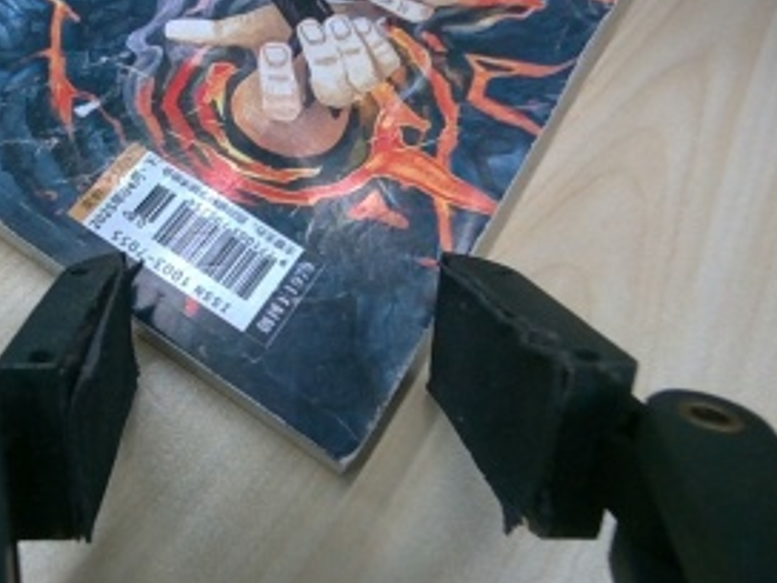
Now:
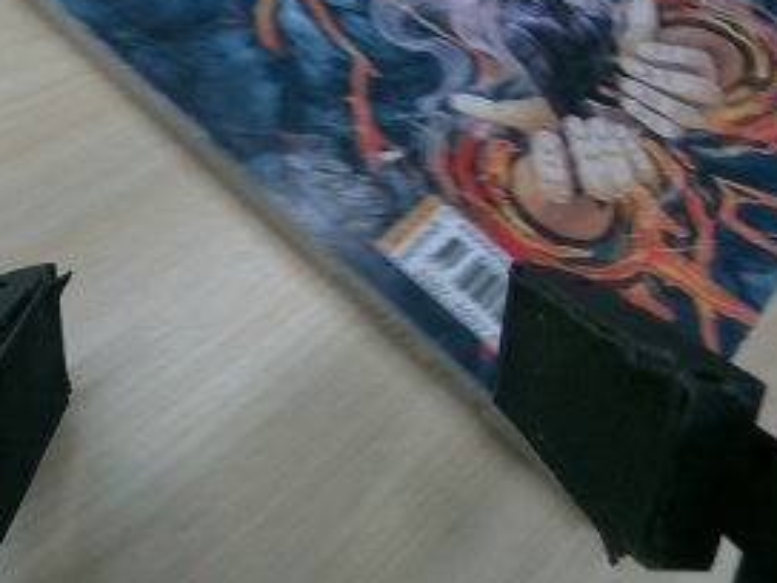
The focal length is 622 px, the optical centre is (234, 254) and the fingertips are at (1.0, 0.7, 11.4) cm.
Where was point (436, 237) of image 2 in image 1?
[136, 190]
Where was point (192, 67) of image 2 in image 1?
out of view
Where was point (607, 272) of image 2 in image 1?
[337, 188]
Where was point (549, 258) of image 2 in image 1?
[272, 187]
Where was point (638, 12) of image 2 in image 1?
out of view
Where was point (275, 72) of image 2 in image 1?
out of view
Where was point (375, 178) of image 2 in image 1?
[68, 138]
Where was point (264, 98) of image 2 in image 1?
out of view
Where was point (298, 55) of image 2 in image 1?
out of view
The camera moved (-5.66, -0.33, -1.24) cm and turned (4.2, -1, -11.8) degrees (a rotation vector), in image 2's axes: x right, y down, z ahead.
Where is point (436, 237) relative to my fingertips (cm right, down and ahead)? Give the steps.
In image 1: (136, 190)
Lens distortion: small
With the camera's turn undone = (136, 190) rotated by (-4.2, 1, 11.8) degrees = (158, 218)
Parallax in x = 158 - 436 = -278 px
Pixels from centre = 158 - 234 = -76 px
Depth = (focal length · move right - pixels from centre · move ahead) / parallax = (622 · (-5.66) - (-76) · (-1.24)) / (-278) = (-3520.52 - 94.24) / (-278) = -3614.76 / (-278) = 13.0 cm
Right of the camera = (x - centre x) · depth / focal length = (436 - 234) · 13.0 / 622 = 4.2 cm
Down from the camera = (y - centre y) · depth / focal length = (237 - 254) · 13.0 / 622 = -0.4 cm
From the fingertips = (right, down, depth) - fingertips = (4.2, -0.4, 13.0) - (1.0, 0.7, 11.4) = (3.2, -1.1, 1.6) cm
Between the fingers? no
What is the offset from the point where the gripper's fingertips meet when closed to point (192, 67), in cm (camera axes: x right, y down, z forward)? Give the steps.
In image 1: out of view, so can't triangulate
Depth ≈ 14.6 cm
Right of the camera = (x - centre x) · depth / focal length = (192 - 234) · 14.6 / 622 = -1.0 cm
Down from the camera = (y - centre y) · depth / focal length = (67 - 254) · 14.6 / 622 = -4.4 cm
From the fingertips = (right, down, depth) - fingertips = (-1.0, -4.4, 14.6) - (1.0, 0.7, 11.4) = (-2.0, -5.1, 3.2) cm
Between the fingers? no
